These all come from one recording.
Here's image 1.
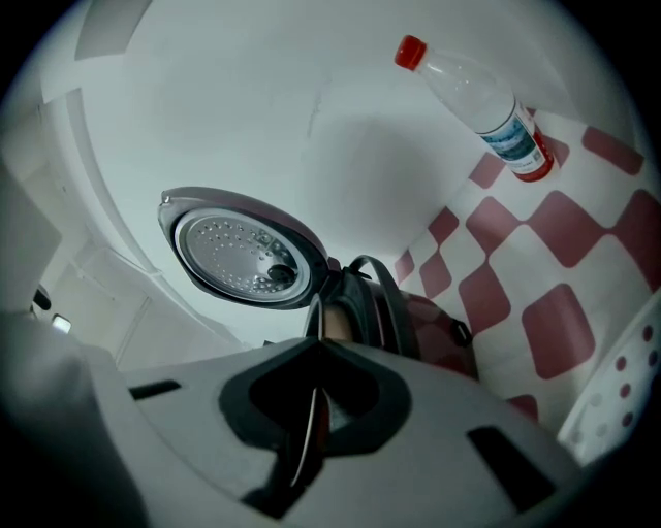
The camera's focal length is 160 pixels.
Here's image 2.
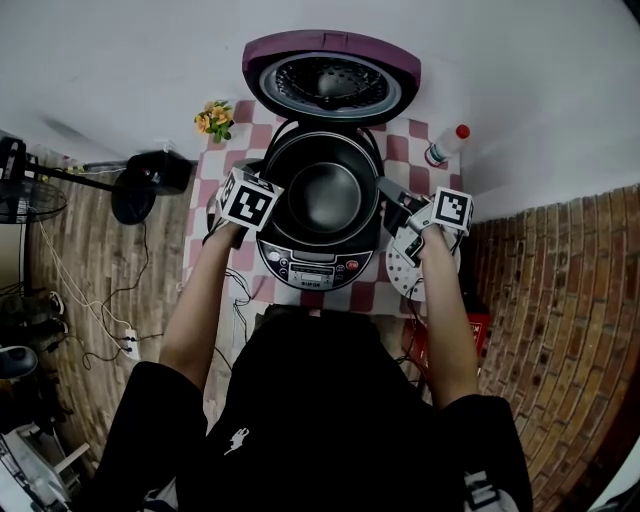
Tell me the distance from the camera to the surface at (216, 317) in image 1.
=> Roughly 146.2 centimeters from the viewpoint.
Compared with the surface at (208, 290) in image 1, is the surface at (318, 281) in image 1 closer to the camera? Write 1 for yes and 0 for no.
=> 1
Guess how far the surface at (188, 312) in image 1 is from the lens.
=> 147.1 centimeters, roughly.
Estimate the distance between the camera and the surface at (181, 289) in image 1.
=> I'd estimate 103.9 centimeters.
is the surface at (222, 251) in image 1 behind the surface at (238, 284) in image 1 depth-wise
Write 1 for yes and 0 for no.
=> 0
